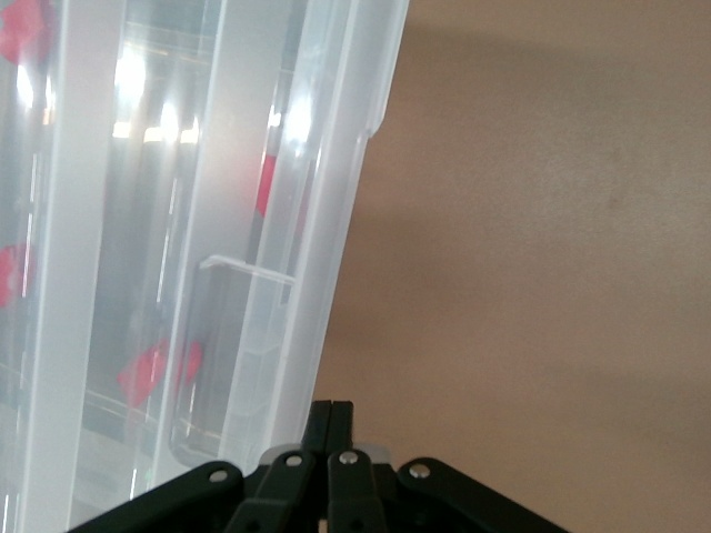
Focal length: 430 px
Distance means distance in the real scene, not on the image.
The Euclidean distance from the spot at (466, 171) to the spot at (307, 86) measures 15 cm.
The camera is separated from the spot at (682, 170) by 28 cm.
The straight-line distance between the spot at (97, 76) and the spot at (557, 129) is 27 cm.
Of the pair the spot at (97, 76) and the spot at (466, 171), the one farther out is the spot at (466, 171).
